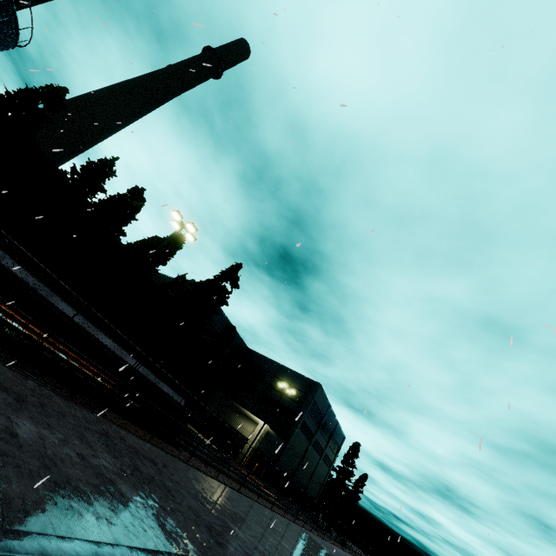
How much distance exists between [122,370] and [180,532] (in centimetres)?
631

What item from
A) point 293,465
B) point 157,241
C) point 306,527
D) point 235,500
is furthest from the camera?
point 293,465

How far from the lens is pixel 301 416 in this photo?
40906mm

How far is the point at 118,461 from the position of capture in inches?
239

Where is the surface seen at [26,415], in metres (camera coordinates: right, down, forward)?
(-4.38, 2.40, 4.84)

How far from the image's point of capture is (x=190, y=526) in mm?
5785

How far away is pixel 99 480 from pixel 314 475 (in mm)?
55531

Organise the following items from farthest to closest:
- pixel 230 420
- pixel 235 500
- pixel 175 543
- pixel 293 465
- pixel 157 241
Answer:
1. pixel 293 465
2. pixel 230 420
3. pixel 157 241
4. pixel 235 500
5. pixel 175 543

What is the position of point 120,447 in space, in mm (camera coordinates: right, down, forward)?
(-3959, 4265, 6980)

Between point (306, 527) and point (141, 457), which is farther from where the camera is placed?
point (306, 527)

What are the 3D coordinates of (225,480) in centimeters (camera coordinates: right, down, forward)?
(-279, 1079, 1478)

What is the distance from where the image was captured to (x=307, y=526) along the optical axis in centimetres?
2564

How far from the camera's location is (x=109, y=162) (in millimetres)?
36562

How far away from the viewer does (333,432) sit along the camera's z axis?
5275cm

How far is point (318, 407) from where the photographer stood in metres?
45.2

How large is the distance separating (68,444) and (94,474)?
0.81 metres

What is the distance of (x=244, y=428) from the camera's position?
34.3 metres

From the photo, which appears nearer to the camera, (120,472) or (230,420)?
(120,472)

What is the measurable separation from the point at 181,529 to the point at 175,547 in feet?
2.91

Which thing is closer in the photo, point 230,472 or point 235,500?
point 235,500

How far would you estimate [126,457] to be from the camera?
6.68m

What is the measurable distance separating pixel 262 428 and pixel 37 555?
33.2 m

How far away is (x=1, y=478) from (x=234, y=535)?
656 centimetres
